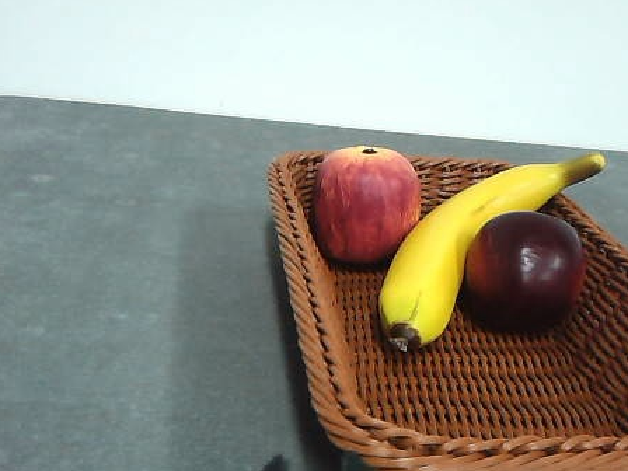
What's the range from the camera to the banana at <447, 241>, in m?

Depth: 0.37 meters.

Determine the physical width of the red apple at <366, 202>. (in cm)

About 7 centimeters, judging by the image.

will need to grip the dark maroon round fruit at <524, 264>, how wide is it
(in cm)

Around 6 centimeters across.

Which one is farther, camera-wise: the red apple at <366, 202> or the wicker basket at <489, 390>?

That would be the red apple.

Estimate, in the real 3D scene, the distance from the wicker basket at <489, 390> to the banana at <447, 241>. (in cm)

The distance is about 9 centimeters.

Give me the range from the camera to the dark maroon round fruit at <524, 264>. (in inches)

Looks like 13 inches.

